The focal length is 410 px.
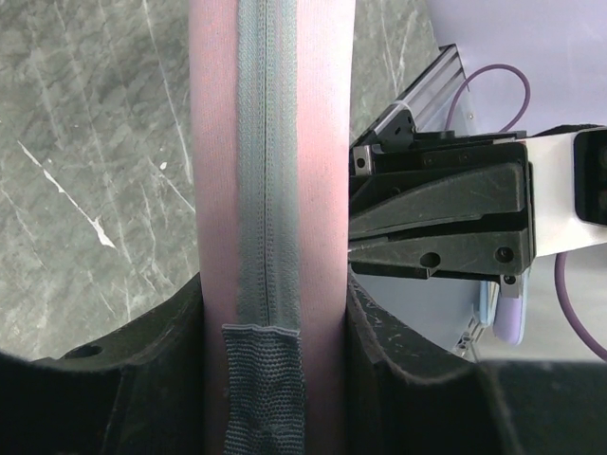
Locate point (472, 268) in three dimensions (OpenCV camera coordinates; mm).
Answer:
(80, 20, 194)

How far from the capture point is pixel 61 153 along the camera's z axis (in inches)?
13.27

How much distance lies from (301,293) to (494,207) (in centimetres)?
12.7

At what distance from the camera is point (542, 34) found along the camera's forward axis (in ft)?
2.043

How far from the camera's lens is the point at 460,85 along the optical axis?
2.454 feet

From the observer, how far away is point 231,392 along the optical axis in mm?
96

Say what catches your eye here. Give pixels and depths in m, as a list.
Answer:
- zipper [264,142]: 0.091 m

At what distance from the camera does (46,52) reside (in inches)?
12.73

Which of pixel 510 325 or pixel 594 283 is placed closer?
pixel 510 325

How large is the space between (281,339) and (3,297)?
1.072 ft

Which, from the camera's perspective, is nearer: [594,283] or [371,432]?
[371,432]

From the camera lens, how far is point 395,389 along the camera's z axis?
0.060m

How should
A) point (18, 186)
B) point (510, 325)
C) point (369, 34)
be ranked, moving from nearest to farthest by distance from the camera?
1. point (18, 186)
2. point (369, 34)
3. point (510, 325)

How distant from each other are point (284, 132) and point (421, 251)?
0.124 metres

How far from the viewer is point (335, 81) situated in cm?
9.9

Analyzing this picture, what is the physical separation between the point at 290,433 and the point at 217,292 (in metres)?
0.038

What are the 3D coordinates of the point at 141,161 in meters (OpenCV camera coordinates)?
(-0.152, -0.062, 0.383)

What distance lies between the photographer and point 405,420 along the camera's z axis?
2.21 inches
